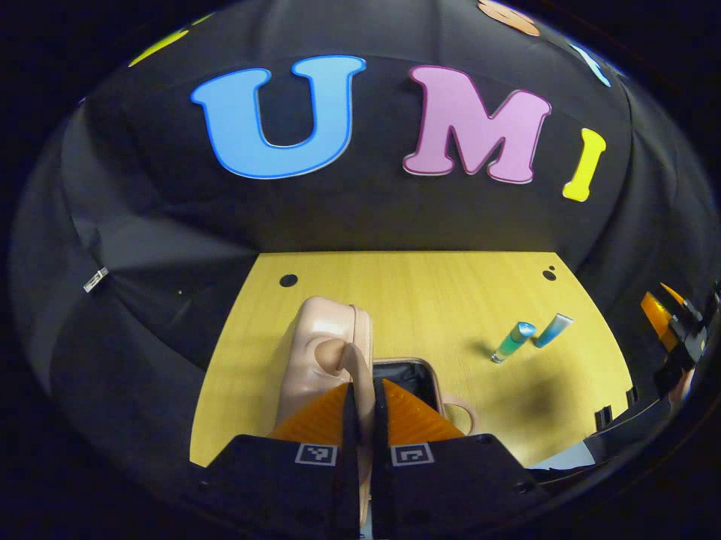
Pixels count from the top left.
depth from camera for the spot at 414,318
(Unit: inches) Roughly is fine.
~22 inches
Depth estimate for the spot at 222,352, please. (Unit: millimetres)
~488 millimetres
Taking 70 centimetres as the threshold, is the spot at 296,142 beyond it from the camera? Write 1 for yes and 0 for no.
0
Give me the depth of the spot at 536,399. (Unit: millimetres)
~348 millimetres
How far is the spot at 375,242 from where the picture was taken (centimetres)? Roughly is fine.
~70 centimetres
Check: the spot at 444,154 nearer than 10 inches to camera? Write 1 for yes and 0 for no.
0
